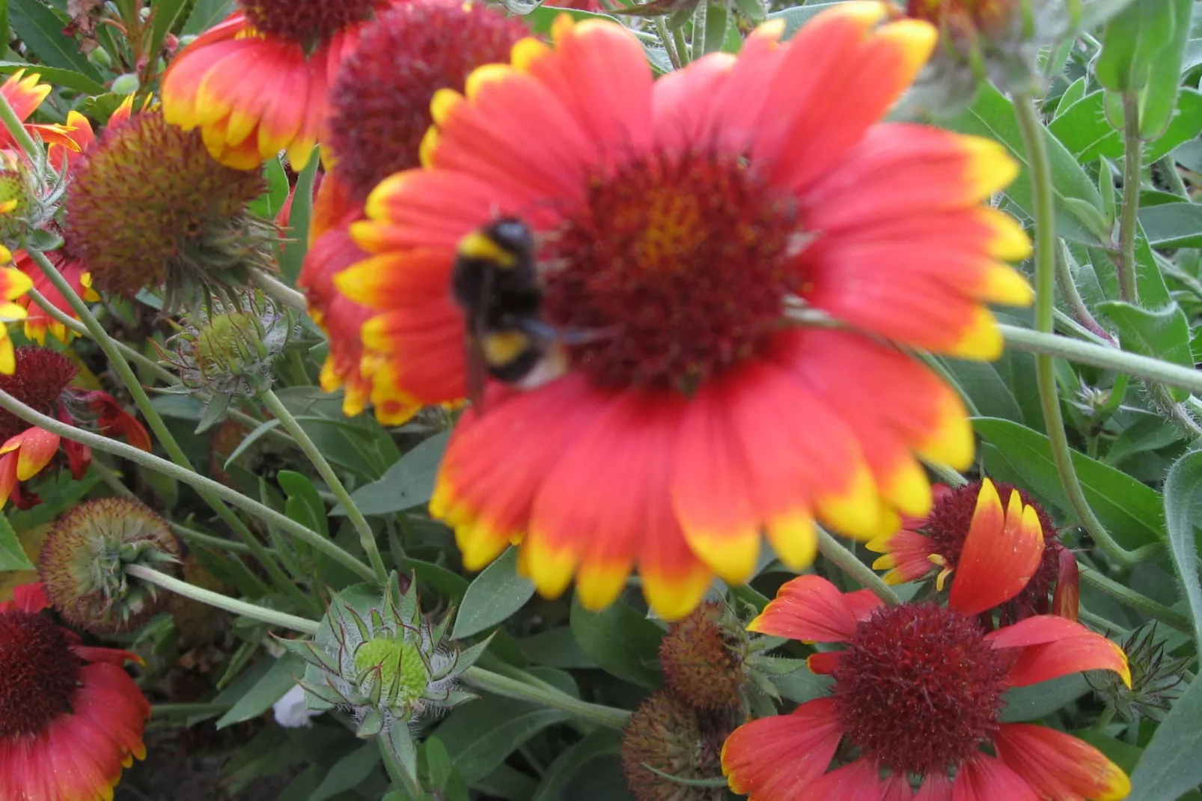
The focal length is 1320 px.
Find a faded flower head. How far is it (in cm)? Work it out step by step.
Position in the image: (165, 214)
Opposite edges: (78, 171), (268, 267)
Size in pixels = √((268 − 78)² + (267 − 171)²) = 213 px
Actual size ≈ 3.2 cm
Distance from the camera = focal length × actual size ÷ size in pixels = 1320 × 3.2 ÷ 213 = 19.8 cm
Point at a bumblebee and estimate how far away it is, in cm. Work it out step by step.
Position in the image: (504, 308)
Opposite edges: (489, 224), (518, 385)
Size in pixels = √((518 − 489)² + (385 − 224)²) = 164 px
Actual size ≈ 1.8 cm
Distance from the camera = focal length × actual size ÷ size in pixels = 1320 × 1.8 ÷ 164 = 14.5 cm
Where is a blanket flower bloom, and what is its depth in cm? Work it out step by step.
Position in the image: (928, 690)
Opposite edges: (726, 741), (1119, 647)
Size in pixels = √((1119 − 726)² + (741 − 647)²) = 404 px
Actual size ≈ 6.2 cm
Distance from the camera = focal length × actual size ÷ size in pixels = 1320 × 6.2 ÷ 404 = 20.3 cm
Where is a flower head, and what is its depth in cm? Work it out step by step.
Position in the image: (983, 527)
Opposite edges: (870, 541), (1075, 565)
Size in pixels = √((1075 − 870)² + (565 − 541)²) = 206 px
Actual size ≈ 3.4 cm
Distance from the camera = focal length × actual size ÷ size in pixels = 1320 × 3.4 ÷ 206 = 21.8 cm
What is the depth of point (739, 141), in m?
0.161
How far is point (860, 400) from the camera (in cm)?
14.0
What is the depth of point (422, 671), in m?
0.216
